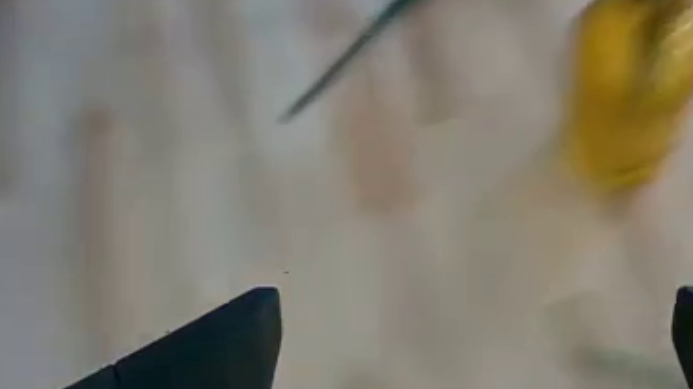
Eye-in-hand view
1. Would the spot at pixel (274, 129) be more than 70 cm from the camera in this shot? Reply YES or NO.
NO.
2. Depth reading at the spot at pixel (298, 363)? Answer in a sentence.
The range from the camera to the spot at pixel (298, 363) is 32.1 cm.
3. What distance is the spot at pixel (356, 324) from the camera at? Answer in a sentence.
Looking through the camera, the spot at pixel (356, 324) is about 32.3 cm away.
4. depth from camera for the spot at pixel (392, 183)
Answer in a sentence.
In camera coordinates, the spot at pixel (392, 183) has a depth of 35.7 cm.
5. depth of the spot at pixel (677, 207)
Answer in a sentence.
From where the picture was taken, the spot at pixel (677, 207) is about 30.9 cm away.
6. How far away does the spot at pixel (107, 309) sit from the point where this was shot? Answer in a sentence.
The spot at pixel (107, 309) appears at a camera distance of 36.2 cm.
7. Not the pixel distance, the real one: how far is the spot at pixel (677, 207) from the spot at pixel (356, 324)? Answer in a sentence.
The spot at pixel (677, 207) and the spot at pixel (356, 324) are 18.6 cm apart.
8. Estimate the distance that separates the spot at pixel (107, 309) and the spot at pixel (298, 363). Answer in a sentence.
Going straight from the spot at pixel (107, 309) to the spot at pixel (298, 363) covers 11.9 cm.
